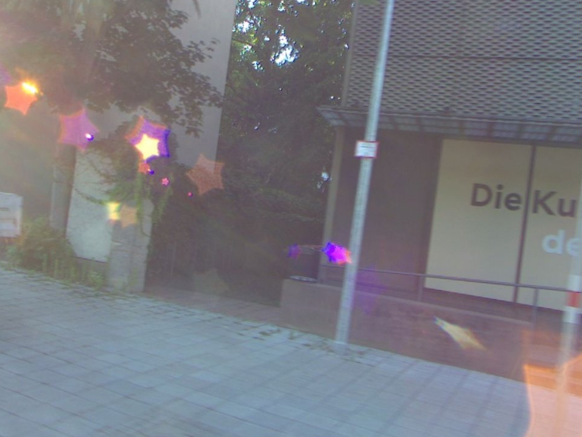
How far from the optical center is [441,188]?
1089 centimetres

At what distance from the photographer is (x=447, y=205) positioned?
35.6ft

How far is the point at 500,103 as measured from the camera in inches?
391

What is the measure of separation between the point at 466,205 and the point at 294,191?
47.8 feet

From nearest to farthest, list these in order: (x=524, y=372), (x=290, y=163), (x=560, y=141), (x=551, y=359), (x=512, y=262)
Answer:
1. (x=524, y=372)
2. (x=551, y=359)
3. (x=560, y=141)
4. (x=512, y=262)
5. (x=290, y=163)

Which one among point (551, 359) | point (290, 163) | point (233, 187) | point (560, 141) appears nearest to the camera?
point (551, 359)

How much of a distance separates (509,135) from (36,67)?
7057 mm

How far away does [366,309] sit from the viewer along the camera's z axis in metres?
8.08

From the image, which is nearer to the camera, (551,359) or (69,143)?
(551,359)

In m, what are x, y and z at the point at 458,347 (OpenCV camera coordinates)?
(2.00, 1.51, 7.66)

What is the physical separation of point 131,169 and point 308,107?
56.4 ft

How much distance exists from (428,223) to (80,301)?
6.08 metres

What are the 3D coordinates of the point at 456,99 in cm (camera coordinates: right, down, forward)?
(263, -185, 1011)

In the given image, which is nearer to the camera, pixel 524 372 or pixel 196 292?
pixel 524 372

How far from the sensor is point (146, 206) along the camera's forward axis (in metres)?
9.73

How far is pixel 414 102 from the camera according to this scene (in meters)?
10.3

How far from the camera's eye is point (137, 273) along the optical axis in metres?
9.66

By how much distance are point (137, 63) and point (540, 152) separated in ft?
23.3

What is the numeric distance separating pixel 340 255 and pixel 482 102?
3.29 metres

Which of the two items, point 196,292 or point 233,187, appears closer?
point 196,292

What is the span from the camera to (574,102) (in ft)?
31.7

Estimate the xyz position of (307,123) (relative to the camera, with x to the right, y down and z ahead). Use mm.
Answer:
(684, -4291, 28405)

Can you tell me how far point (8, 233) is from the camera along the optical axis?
5.58 m
